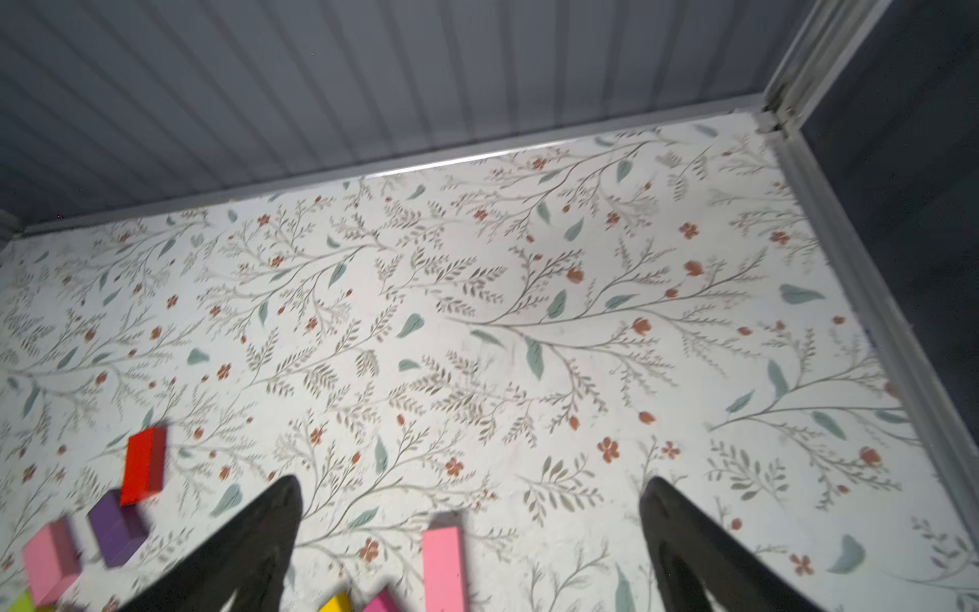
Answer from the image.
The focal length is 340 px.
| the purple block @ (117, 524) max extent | 6 centimeters |
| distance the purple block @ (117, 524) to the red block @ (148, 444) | 6 centimeters |
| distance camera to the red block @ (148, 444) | 34 centimeters |
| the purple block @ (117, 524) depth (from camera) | 32 centimeters |
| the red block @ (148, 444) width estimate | 4 centimeters |
